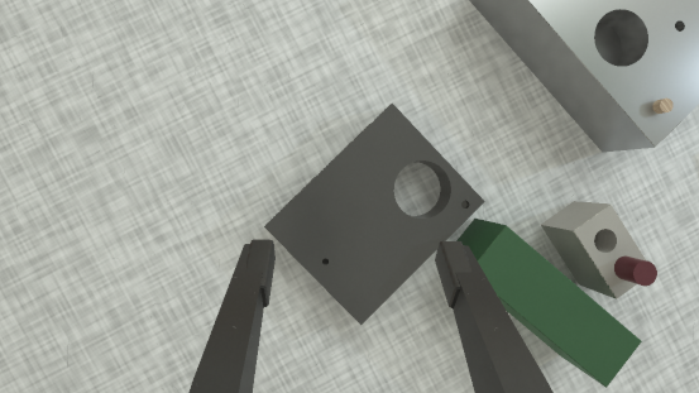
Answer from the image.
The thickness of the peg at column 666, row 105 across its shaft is 1.1 centimetres.
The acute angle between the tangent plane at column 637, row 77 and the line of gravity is 90 degrees.
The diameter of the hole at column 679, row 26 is 0.9 centimetres.
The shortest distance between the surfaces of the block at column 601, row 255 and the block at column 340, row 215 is 7.0 centimetres.
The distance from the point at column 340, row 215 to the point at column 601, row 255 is 21.7 centimetres.
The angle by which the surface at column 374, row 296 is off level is 0 degrees.
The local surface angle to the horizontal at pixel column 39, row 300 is 0 degrees.
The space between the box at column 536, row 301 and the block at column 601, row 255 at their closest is 1.6 centimetres.
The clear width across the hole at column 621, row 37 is 4.6 centimetres.
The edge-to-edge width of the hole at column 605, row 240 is 2.0 centimetres.
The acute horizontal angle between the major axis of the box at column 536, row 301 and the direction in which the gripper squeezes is 39 degrees.
